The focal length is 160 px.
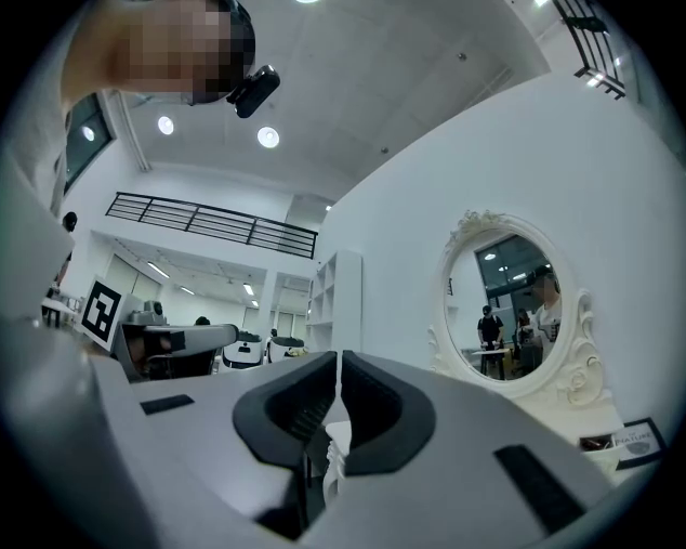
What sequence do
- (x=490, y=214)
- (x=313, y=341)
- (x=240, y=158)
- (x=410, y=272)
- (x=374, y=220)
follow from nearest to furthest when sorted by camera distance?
(x=490, y=214), (x=410, y=272), (x=374, y=220), (x=313, y=341), (x=240, y=158)

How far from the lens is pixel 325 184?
14.096ft

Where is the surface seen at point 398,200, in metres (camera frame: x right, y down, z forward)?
(0.420, -0.554, 1.127)

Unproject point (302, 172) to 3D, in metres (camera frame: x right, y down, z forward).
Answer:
(-1.154, -2.869, 4.082)

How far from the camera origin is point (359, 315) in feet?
4.295

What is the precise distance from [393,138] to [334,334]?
14.971ft

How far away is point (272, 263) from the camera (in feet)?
10.383

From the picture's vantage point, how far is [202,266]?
3.163 m

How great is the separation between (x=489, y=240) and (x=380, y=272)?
753 millimetres

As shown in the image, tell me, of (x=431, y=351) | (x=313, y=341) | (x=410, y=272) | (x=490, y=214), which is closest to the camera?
(x=490, y=214)

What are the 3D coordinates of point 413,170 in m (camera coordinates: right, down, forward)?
(0.516, -0.755, 1.007)

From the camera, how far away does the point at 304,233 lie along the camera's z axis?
151.04 inches

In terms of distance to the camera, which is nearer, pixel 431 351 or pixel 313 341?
pixel 431 351

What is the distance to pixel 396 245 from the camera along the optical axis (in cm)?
107.0

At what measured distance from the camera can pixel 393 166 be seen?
1.283m

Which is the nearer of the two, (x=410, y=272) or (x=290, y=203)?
(x=410, y=272)

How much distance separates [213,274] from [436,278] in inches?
182.87

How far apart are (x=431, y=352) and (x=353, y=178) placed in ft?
16.239

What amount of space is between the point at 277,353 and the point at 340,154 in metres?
4.716

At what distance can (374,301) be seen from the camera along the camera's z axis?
1177 millimetres

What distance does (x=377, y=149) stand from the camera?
3600 millimetres

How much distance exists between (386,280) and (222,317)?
621.1 centimetres

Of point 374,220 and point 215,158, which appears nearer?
point 374,220
